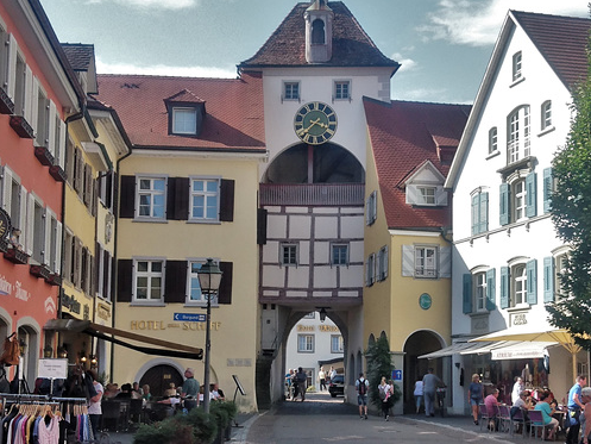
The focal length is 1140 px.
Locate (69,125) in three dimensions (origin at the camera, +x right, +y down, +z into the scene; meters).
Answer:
(-6.11, -2.60, 30.74)

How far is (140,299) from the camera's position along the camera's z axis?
43.2 m

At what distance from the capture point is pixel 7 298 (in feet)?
72.4

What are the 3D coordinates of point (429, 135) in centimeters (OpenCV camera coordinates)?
(580, -375, 4910)

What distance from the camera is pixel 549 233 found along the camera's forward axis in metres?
34.7

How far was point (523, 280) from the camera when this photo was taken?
37.1 m

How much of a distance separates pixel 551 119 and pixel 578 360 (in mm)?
7564

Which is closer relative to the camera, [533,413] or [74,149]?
[533,413]

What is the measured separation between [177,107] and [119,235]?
601 cm

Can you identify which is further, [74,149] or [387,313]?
[387,313]

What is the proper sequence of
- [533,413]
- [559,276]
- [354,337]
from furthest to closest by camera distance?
1. [354,337]
2. [533,413]
3. [559,276]

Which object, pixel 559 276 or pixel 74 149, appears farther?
pixel 74 149

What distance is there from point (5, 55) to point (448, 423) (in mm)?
19449

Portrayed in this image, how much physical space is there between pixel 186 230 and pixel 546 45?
609 inches

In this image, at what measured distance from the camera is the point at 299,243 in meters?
47.8

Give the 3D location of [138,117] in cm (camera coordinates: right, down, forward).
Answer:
(-649, -432, 4698)

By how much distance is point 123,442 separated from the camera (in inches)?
922

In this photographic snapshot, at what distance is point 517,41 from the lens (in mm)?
37754

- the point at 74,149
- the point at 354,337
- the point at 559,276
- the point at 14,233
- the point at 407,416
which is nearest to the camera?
the point at 559,276

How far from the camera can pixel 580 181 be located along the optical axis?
1470 cm

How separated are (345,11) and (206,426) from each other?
3920 cm

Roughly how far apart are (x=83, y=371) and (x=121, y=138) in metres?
15.5

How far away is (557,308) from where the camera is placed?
15863 mm
